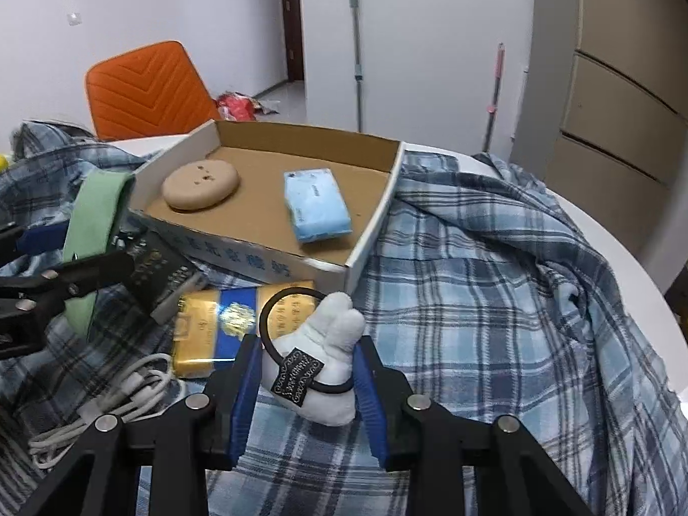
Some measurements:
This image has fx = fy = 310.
| the light blue tissue pack width estimate (mm) | 41 |
| depth reading for the light blue tissue pack (mm) | 227 |
| closest to lens, the plaid cloth or the shallow cardboard box | plaid cloth |
